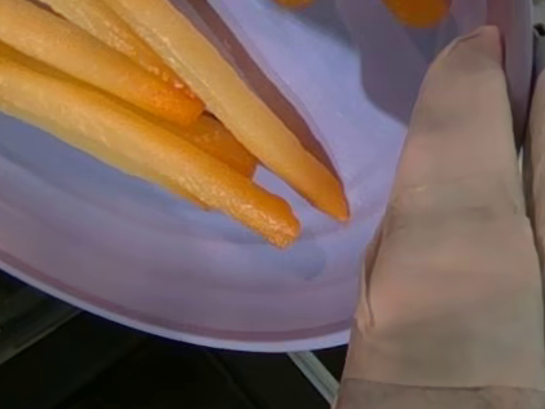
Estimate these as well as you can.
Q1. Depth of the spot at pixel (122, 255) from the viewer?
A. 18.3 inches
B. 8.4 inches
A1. B. 8.4 inches

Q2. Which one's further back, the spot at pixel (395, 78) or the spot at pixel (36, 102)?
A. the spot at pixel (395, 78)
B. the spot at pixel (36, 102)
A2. B. the spot at pixel (36, 102)

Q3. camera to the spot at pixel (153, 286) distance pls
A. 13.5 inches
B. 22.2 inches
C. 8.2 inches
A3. C. 8.2 inches

